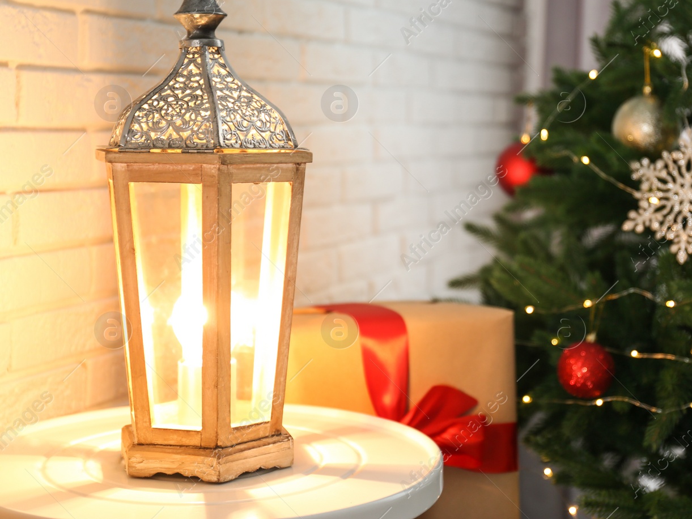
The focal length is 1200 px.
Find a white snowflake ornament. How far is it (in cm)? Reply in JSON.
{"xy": [687, 194], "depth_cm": 132.8}
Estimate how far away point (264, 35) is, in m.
1.47
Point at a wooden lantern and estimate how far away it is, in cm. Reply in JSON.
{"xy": [207, 262], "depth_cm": 101.3}
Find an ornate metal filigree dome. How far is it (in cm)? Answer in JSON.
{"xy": [202, 93], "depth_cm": 102.3}
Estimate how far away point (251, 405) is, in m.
1.06
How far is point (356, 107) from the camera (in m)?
1.65
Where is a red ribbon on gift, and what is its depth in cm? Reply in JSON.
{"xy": [434, 404], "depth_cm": 123.4}
